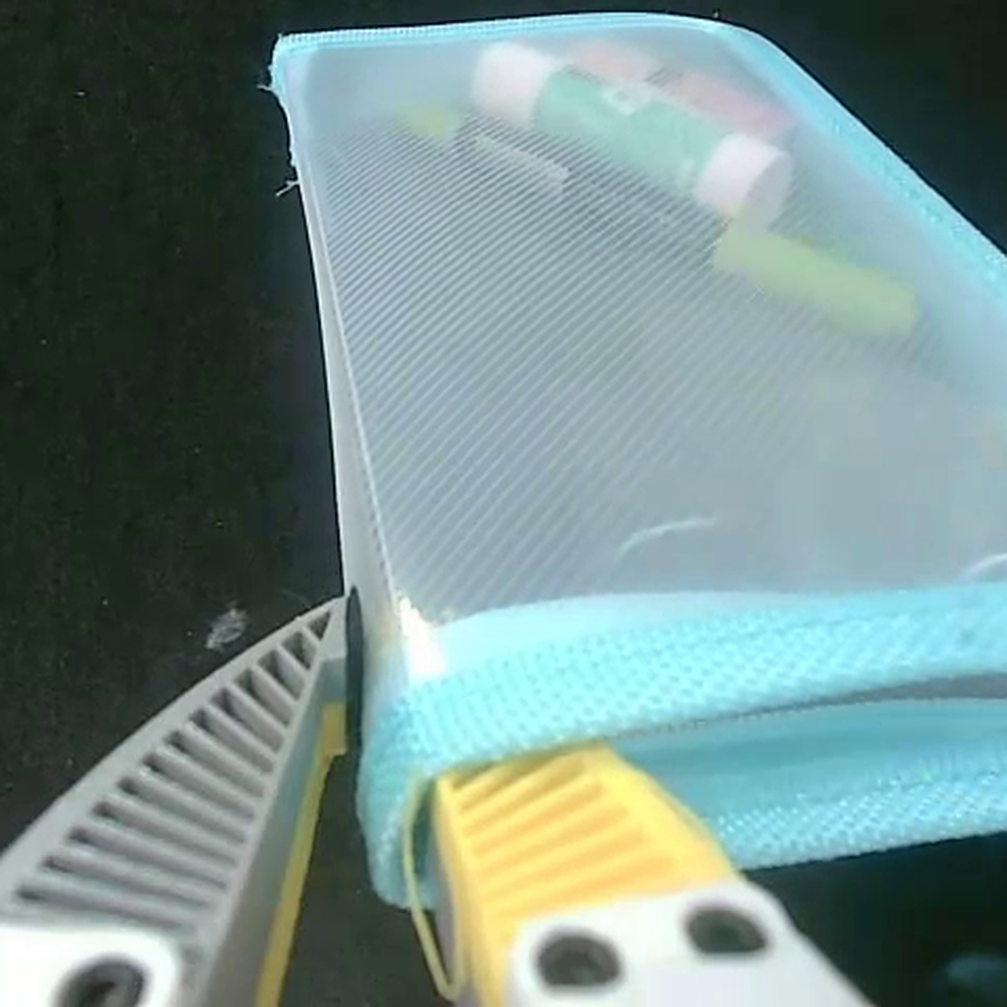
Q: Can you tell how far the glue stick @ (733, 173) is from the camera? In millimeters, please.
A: 229 mm
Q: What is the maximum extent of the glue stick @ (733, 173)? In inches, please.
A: 3.3 in
